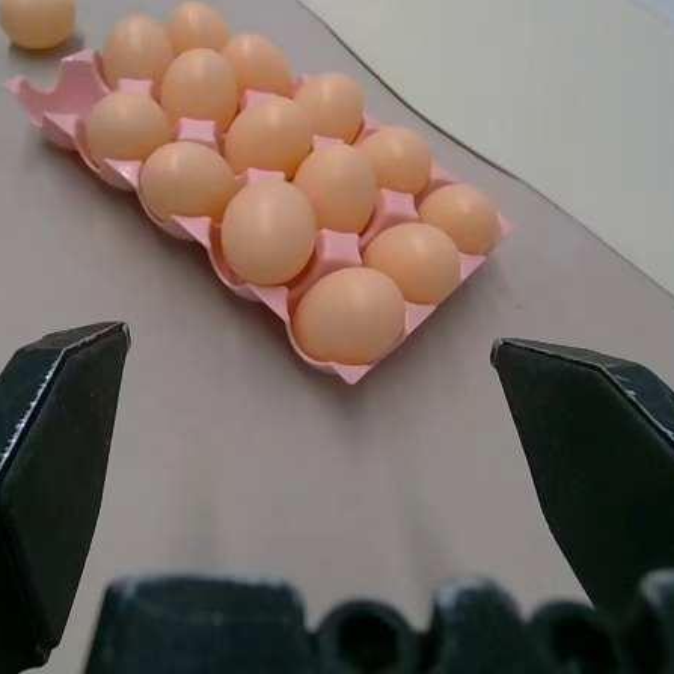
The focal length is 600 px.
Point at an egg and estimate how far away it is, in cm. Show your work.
Location: (269, 229)
Edges: (267, 181), (267, 284)
Size in pixels = 284 - 181 = 103 px
Physical size ≈ 4.3 cm
Distance = focal length * physical size / size in pixels = 600 * 4.3 / 103 = 25.0 cm
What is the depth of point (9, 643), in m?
0.064
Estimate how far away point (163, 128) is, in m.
0.274
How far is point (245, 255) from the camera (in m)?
0.235
